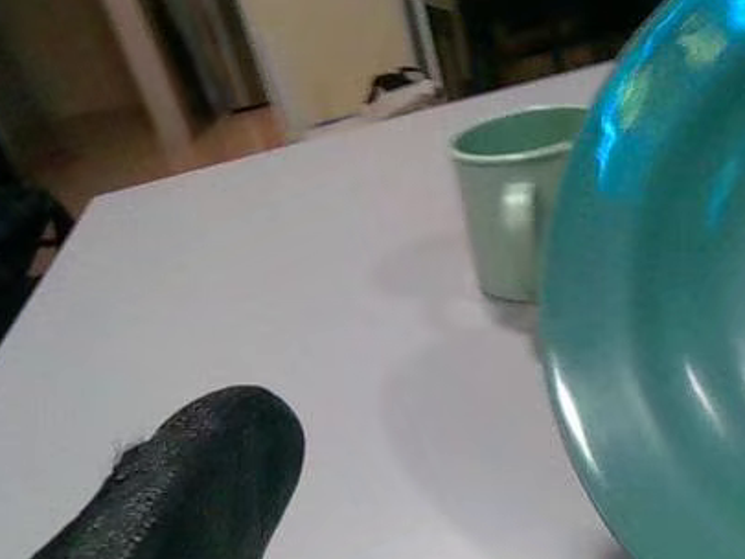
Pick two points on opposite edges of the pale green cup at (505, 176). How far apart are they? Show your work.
True size ≈ 9.4 cm
Endpoints: (478, 281), (523, 111)
Apparent size = √((523 - 478)² + (281 - 111)²) = 176 px
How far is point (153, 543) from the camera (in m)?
0.065
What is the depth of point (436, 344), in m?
0.358
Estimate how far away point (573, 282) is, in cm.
21.8
